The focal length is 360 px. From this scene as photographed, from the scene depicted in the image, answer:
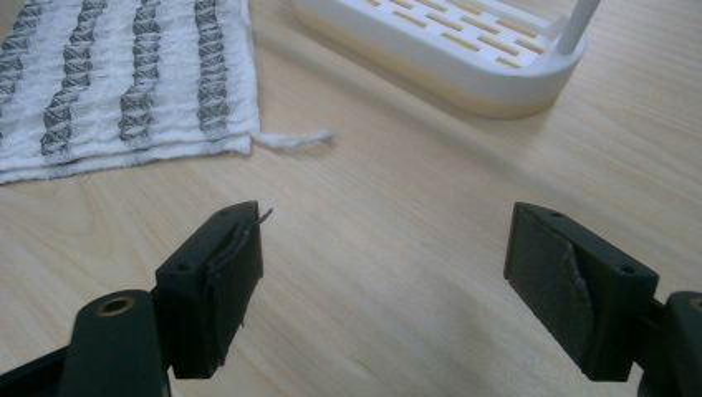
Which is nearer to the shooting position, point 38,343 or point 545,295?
point 545,295

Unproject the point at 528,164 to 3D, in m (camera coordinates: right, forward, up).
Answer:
(0.076, 0.153, 0.014)

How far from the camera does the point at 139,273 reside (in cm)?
13.5

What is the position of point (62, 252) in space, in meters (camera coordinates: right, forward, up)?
(-0.114, 0.142, -0.021)

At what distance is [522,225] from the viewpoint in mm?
91

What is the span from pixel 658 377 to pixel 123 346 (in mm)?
86

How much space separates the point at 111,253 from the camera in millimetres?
140

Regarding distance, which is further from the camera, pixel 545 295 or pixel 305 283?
pixel 305 283

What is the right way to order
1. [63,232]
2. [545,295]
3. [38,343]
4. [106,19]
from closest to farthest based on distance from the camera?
1. [545,295]
2. [38,343]
3. [63,232]
4. [106,19]

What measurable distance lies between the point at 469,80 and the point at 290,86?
0.087 metres

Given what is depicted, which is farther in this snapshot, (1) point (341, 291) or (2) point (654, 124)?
(2) point (654, 124)

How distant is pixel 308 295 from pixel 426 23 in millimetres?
149

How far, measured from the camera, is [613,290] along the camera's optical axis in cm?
6.3

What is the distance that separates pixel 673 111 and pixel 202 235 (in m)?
0.205

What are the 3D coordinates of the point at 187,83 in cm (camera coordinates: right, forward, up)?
(-8.3, 18.2, 5.8)

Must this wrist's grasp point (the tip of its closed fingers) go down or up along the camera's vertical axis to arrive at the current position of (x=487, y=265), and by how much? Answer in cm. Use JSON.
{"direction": "down", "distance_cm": 1.8}

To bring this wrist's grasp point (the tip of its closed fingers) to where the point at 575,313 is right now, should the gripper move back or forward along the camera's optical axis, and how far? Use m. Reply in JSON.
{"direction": "back", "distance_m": 0.041}

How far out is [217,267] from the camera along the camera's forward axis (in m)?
0.068

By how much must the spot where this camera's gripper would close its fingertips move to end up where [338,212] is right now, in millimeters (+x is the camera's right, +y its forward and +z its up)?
(-14, 33, 1)

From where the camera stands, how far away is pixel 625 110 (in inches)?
6.53

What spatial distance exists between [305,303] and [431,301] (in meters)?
0.044

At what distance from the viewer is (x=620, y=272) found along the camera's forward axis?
0.063 meters

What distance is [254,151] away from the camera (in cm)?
16.3

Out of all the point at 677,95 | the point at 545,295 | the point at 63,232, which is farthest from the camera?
the point at 677,95

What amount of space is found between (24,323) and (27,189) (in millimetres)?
64

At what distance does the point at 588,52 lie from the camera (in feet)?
0.616

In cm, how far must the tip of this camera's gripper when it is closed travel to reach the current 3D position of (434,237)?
3.5
